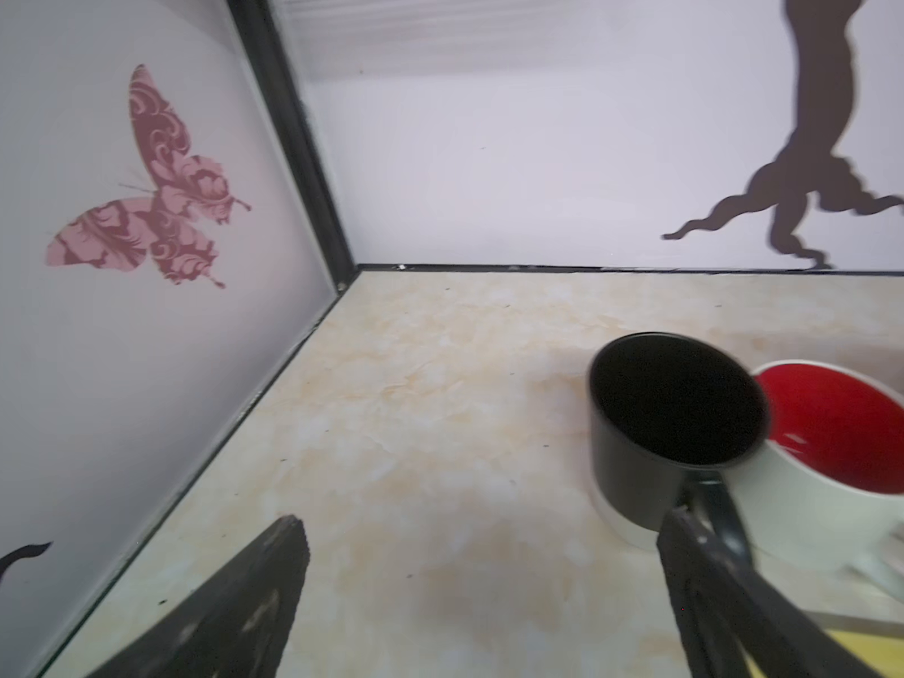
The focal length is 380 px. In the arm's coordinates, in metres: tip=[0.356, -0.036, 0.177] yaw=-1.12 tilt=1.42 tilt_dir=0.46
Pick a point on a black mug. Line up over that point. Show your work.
Black mug: pixel (682, 387)
Spot straight below the gripper: below the image
Error right in the image ~ 0.125 m
Error up in the image ~ 0.126 m
Image right, in the arm's axes = (cos(yaw), sin(yaw)) = (cos(-1.12), sin(-1.12)) = (0.436, -0.900)
Image up, in the arm's axes = (-sin(yaw), cos(yaw)) = (0.900, 0.436)
Move = error right * image right + error up * image up = 0.125 * (0.436, -0.900) + 0.126 * (0.900, 0.436) = (0.168, -0.058) m
New position = tip + move = (0.356, -0.036) + (0.168, -0.058) = (0.524, -0.094) m
Distance to move = sqrt(0.168**2 + (-0.058)**2) = 0.178 m
Lined up to begin with (within 0.02 m)? 0.178 >= 0.02, so no
